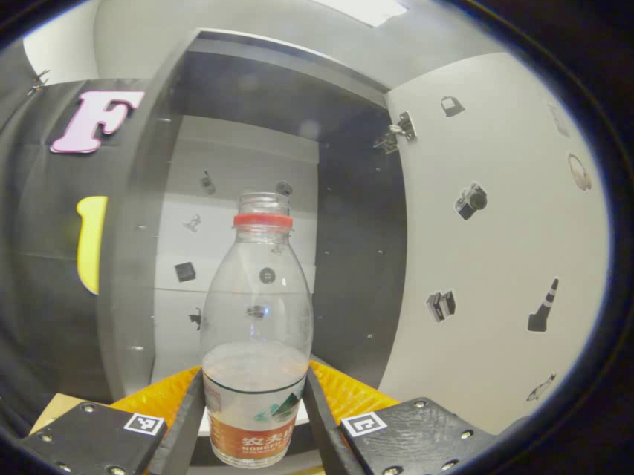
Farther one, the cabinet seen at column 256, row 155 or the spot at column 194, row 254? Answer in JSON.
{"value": "cabinet seen at column 256, row 155"}
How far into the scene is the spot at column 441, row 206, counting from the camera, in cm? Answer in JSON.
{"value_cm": 30.8}
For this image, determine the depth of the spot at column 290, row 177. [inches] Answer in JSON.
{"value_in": 25.3}
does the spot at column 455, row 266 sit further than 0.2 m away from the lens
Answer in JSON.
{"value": true}
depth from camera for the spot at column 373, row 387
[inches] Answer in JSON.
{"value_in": 13.3}
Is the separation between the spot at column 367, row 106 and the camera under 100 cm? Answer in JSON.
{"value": true}
